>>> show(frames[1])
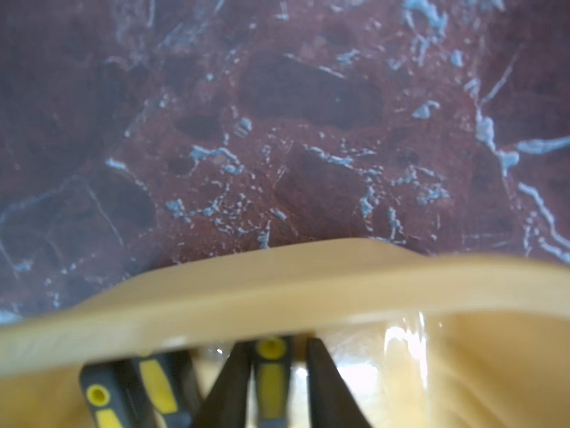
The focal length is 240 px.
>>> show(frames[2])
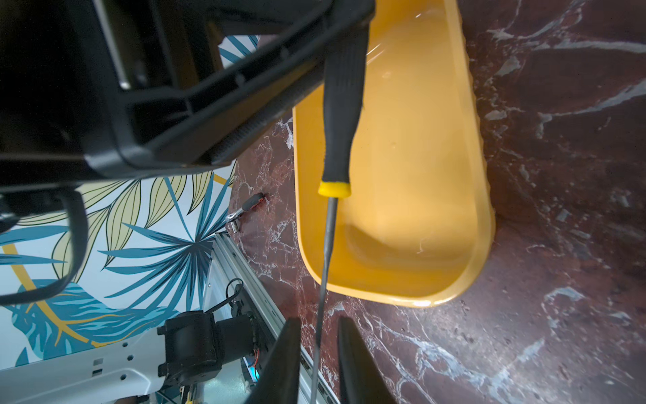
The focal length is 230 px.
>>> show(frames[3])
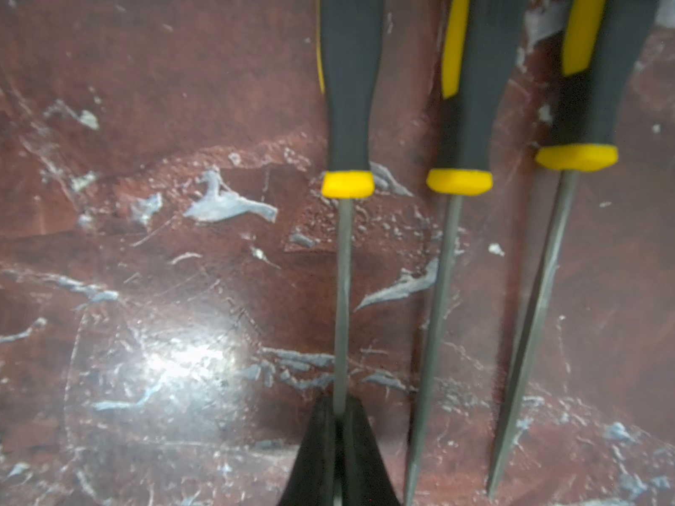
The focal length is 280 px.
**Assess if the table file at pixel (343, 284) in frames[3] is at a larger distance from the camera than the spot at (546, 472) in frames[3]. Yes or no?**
No.

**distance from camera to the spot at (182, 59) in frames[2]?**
Around 7cm.

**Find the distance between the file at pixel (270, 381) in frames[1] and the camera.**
I'd estimate 9cm.

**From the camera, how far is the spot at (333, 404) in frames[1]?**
The depth is 6cm.

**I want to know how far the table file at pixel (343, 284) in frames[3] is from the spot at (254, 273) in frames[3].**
My estimate is 3cm.

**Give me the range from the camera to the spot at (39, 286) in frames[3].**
Its depth is about 8cm.

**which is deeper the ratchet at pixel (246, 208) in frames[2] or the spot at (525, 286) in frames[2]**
I'd go with the ratchet at pixel (246, 208) in frames[2].

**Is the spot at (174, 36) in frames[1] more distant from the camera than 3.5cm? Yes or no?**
Yes.

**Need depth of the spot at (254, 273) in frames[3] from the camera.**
Roughly 9cm.

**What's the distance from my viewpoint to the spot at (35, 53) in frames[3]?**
It's roughly 7cm from the lens.

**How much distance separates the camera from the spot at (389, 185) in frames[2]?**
Approximately 23cm.

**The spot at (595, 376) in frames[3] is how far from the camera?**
10cm, roughly.

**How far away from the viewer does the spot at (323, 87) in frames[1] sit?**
I'd say 9cm.

